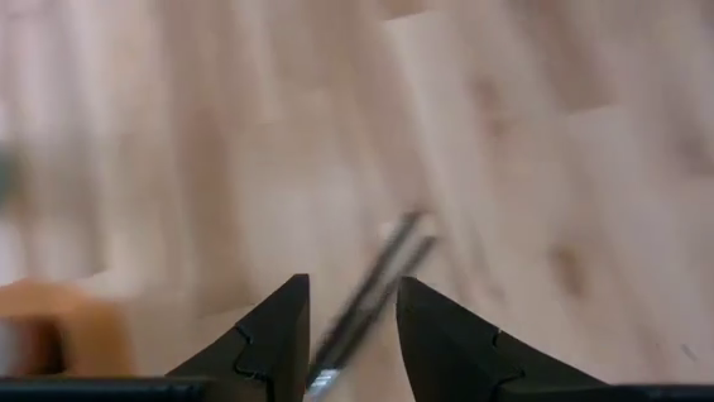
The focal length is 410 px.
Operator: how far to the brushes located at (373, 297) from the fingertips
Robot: 5.9 in
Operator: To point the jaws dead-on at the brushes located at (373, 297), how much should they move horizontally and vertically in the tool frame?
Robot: right by 0.9 in, down by 2.8 in
